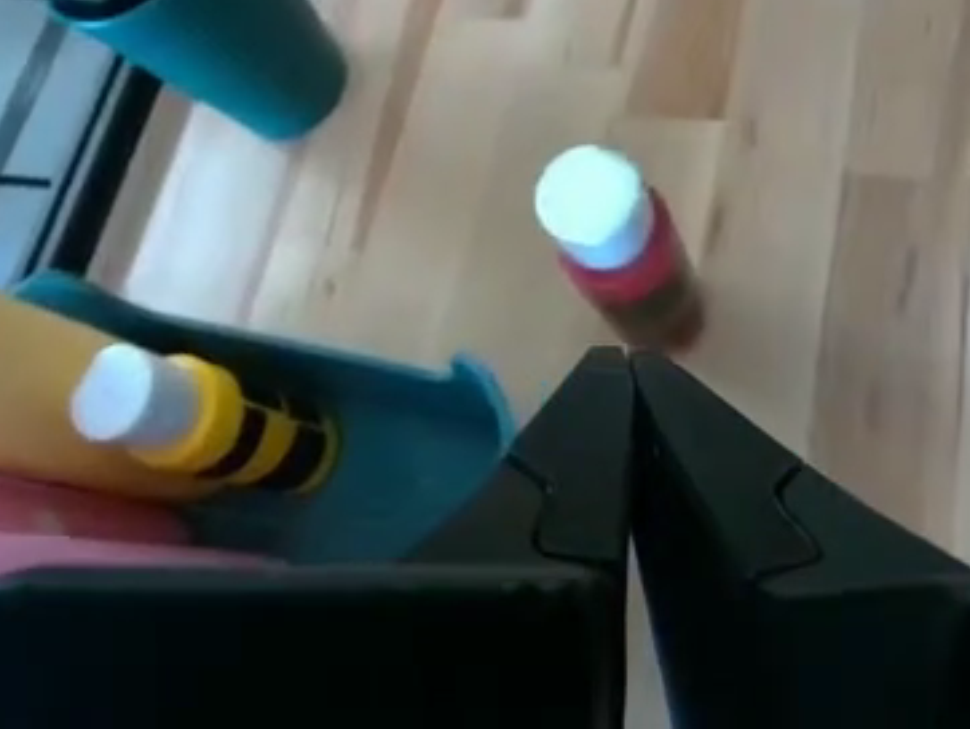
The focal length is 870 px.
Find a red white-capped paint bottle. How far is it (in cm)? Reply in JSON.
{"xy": [604, 215], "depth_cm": 21.4}
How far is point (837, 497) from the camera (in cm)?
6.8
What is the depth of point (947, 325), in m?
0.275
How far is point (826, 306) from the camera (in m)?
0.289
